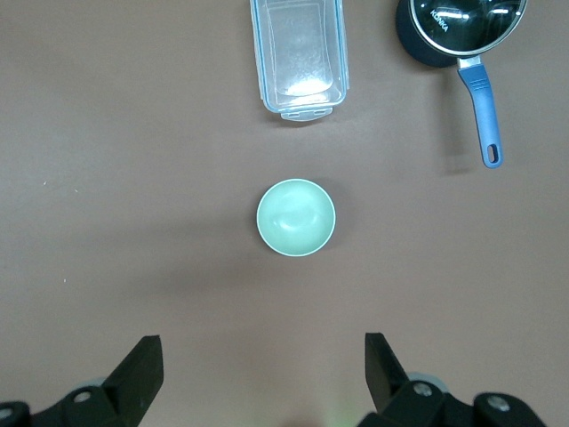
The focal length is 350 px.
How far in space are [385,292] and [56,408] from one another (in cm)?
60.9

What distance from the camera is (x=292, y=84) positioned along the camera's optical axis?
0.551m

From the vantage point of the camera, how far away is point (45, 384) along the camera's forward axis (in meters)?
0.681

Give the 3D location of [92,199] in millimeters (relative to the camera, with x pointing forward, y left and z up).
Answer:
(631, 358, 28)

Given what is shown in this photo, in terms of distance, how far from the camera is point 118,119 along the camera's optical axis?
60.9cm

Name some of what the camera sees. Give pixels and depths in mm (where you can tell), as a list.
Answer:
- blue handle (484, 108): 519 mm
- clear plastic container (300, 55)

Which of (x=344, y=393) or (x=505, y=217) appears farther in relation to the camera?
(x=344, y=393)

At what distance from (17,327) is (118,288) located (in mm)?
221

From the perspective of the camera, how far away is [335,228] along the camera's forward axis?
0.633 metres

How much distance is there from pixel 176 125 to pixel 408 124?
1.346 ft

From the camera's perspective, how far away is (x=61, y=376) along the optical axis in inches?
26.74

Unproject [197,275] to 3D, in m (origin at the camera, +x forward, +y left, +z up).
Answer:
(0.648, 0.167, -0.114)

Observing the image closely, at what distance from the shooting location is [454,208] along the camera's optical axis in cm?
62.3

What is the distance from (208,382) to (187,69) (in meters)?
0.590

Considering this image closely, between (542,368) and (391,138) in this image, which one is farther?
(542,368)

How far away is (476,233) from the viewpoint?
62.9 centimetres

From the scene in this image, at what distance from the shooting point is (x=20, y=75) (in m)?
0.599
